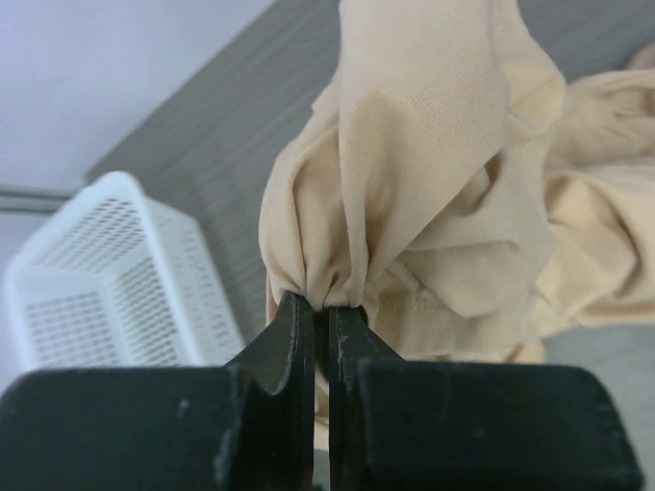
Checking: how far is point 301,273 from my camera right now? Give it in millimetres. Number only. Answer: 121
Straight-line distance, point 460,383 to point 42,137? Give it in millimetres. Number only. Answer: 564
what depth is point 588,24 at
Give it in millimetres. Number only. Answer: 298
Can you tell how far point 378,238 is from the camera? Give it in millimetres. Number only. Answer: 123
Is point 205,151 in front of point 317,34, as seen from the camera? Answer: no
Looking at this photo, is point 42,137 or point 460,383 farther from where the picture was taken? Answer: point 42,137
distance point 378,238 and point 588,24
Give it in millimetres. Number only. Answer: 297
